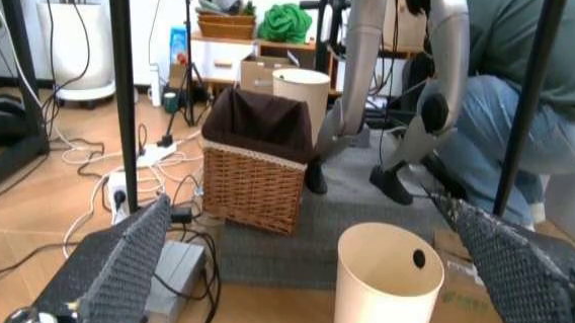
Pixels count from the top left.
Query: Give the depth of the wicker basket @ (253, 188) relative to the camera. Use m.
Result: 0.995 m.
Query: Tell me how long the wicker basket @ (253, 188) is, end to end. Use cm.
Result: 29.4 cm.
